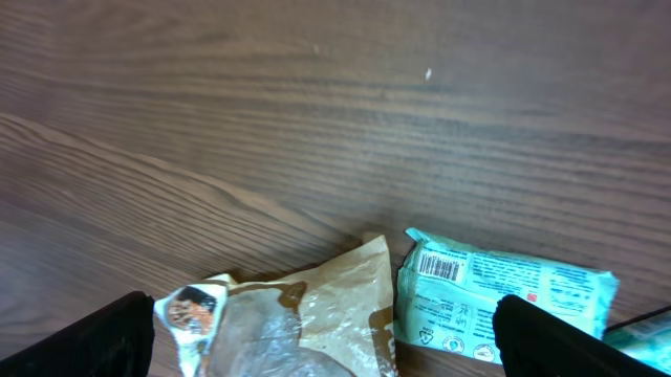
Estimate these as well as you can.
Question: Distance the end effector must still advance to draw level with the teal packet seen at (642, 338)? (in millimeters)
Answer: 78 mm in the pointing direction.

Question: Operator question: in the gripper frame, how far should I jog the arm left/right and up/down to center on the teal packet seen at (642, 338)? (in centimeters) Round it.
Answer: To center the teal packet seen at (642, 338) on the tool axis, the gripper moves 19 cm right and 10 cm down.

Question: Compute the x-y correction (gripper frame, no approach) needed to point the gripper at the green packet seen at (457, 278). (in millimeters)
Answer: To line the gripper up with the green packet seen at (457, 278) in its own frame, it should move 81 mm right and 75 mm down.

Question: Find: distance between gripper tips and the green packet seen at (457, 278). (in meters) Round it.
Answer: The green packet seen at (457, 278) is 0.15 m away.

